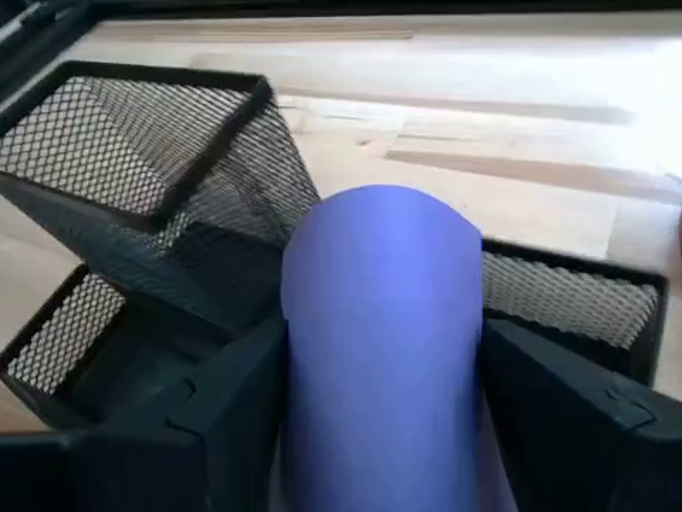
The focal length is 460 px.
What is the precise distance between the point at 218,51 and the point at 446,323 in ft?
1.206

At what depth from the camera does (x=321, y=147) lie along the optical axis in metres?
0.268

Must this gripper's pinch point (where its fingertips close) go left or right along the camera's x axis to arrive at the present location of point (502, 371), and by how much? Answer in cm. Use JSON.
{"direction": "right", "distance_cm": 2.0}

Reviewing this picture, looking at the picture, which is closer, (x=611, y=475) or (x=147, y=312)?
(x=611, y=475)

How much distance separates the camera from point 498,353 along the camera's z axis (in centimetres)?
9.2

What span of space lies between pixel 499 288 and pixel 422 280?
83 millimetres

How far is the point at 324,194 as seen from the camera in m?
0.243

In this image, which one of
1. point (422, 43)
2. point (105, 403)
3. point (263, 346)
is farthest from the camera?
point (422, 43)

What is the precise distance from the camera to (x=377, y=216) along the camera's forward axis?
0.095 metres

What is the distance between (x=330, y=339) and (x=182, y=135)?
11.9 centimetres

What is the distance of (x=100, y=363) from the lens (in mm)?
215

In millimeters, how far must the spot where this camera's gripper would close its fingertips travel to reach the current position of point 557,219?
122

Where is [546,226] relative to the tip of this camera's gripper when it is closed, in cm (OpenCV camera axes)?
(7.5, -3.1, 8.4)

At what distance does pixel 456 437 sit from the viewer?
0.082 meters

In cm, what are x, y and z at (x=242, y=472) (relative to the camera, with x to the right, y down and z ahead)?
(-1.6, 3.5, 7.4)

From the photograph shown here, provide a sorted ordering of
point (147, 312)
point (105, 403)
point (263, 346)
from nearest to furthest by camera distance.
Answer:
point (263, 346)
point (105, 403)
point (147, 312)

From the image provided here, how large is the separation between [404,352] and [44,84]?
17.2 centimetres

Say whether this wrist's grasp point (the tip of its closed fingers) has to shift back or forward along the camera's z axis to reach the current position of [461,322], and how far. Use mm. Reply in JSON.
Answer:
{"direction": "back", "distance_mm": 18}

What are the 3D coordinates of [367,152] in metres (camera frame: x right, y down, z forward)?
(0.015, -0.057, 0.253)

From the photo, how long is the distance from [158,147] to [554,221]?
16.9cm

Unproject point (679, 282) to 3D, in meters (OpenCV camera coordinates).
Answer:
(0.123, 0.010, 0.165)

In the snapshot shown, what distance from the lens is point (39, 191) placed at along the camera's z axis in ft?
0.442

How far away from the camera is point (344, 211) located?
0.099 meters

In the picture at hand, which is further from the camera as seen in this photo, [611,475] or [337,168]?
[337,168]

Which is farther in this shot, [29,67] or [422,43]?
[29,67]

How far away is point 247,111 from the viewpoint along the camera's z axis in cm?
12.4

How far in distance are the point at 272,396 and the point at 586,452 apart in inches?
2.12
